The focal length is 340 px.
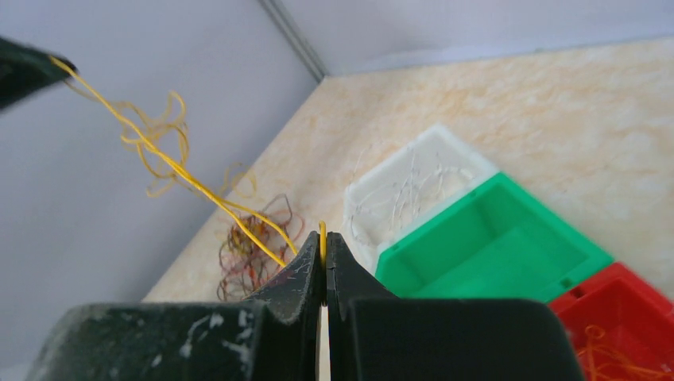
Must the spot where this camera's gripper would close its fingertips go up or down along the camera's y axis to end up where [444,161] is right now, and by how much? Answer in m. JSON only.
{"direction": "up", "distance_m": 0.059}

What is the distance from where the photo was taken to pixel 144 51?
0.678 metres

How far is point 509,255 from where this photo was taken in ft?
1.135

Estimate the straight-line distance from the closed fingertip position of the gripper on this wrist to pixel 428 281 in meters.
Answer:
0.254

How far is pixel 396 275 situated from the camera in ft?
1.143

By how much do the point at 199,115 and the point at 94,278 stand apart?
0.399m

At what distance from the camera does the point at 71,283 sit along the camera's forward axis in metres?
0.664

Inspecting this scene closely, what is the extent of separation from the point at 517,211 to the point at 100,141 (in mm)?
721

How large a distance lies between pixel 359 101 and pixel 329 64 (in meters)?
0.234

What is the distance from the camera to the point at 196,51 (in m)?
0.740

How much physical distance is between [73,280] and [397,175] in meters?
0.666

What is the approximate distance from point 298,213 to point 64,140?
45.4 centimetres

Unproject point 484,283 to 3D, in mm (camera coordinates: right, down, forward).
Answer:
(148, 91, 343)

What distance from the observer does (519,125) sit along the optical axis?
0.449 m

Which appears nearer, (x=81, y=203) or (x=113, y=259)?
(x=81, y=203)

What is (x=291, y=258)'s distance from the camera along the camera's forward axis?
0.531m

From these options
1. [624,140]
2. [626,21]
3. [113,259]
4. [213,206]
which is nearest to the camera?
[624,140]

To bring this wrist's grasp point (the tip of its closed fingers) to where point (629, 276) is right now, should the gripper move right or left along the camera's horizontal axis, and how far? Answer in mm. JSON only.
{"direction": "right", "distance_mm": 192}

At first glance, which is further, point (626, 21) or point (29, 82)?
point (626, 21)

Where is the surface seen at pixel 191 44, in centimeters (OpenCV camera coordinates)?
(-31.3, -31.9, 72.9)

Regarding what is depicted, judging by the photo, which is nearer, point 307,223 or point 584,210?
point 584,210

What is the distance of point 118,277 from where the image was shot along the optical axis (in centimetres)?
71.5

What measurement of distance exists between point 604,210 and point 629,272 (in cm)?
13.1

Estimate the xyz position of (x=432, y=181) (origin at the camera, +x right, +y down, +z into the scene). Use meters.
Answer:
(0.123, -0.015, 0.444)

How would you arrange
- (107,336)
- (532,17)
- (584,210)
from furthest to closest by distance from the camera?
(532,17) > (584,210) > (107,336)

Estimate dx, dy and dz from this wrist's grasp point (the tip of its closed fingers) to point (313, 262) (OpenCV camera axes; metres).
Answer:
(-0.003, 0.001, -0.044)

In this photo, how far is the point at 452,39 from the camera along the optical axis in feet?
2.048
